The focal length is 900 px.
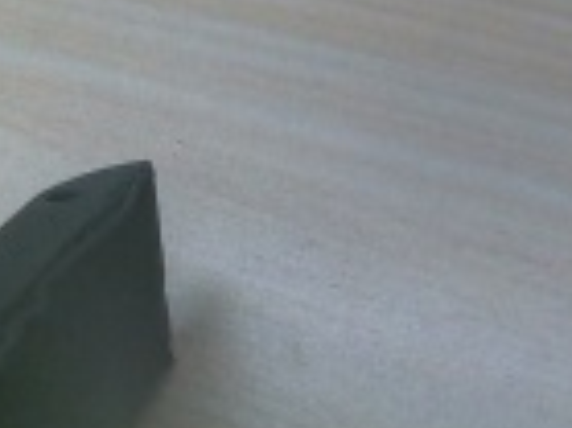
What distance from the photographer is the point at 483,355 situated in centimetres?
10.4

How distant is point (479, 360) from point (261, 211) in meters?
0.033

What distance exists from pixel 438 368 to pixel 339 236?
0.82 inches

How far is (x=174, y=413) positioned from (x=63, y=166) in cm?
3.7

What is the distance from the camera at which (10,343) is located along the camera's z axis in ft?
0.223

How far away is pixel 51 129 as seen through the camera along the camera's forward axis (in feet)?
0.414

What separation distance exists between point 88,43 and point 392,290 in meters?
0.057

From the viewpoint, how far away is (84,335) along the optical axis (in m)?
0.078

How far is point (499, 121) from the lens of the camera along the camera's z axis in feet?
0.383

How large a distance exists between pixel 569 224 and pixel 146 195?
5.3cm

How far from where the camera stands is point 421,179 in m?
0.115

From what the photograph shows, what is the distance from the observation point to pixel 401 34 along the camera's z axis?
125 millimetres

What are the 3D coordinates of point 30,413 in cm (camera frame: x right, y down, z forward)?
(-1.8, 1.5, 7.1)

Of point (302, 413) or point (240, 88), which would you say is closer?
point (302, 413)

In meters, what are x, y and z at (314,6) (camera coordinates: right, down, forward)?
(0.004, -0.030, 0.129)

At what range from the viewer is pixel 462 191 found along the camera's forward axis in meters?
0.113

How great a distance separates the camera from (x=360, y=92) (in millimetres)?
122

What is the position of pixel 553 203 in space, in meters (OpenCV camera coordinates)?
(0.034, -0.001, 0.110)
